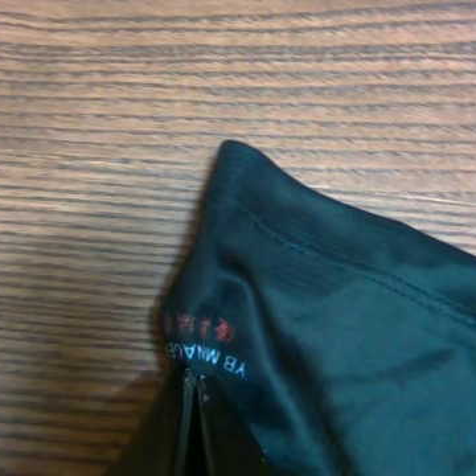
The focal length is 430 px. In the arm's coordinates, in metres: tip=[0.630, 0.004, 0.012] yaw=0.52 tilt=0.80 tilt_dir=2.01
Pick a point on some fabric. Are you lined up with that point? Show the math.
Fabric: pixel (394, 361)
Spot straight below the gripper: (189, 391)
Offset right in the image ~ 0.055 m
Offset up in the image ~ 0.008 m
Image right, in the arm's axes = (cos(yaw), sin(yaw)) = (cos(0.52), sin(0.52)) = (0.868, 0.497)
Image up, in the arm's axes = (-sin(yaw), cos(yaw)) = (-0.497, 0.868)
Move = offset right * image right + offset up * image up = 0.055 * (0.868, 0.497) + 0.008 * (-0.497, 0.868) = (0.044, 0.034) m
Goal = tip + move = (0.630, 0.004) + (0.044, 0.034) = (0.674, 0.038) m
Distance to move = sqrt(0.044**2 + 0.034**2) = 0.056 m
Lined up (within 0.02 m)? 0.056 >= 0.02, so no
